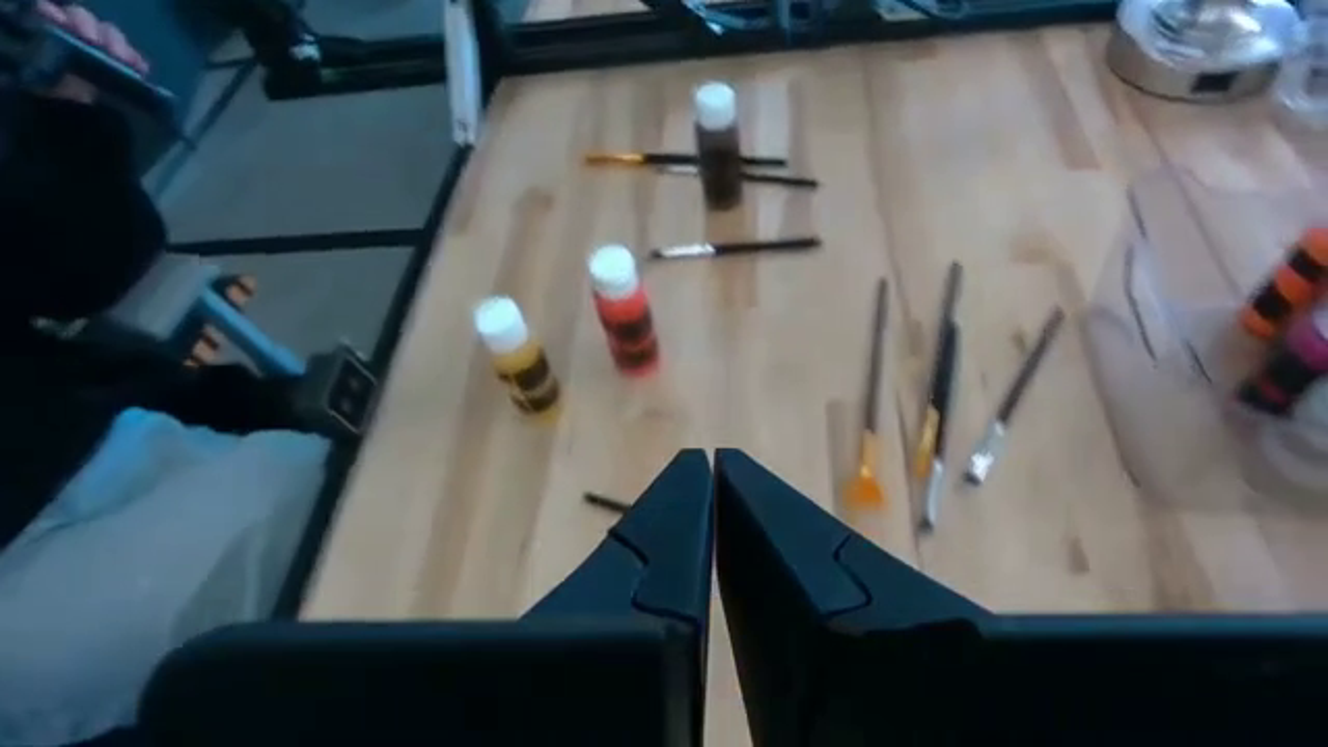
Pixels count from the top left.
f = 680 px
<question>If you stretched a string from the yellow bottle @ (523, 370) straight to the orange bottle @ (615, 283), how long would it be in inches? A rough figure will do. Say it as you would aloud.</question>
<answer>three inches</answer>
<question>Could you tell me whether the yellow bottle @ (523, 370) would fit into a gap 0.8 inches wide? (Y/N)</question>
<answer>N</answer>
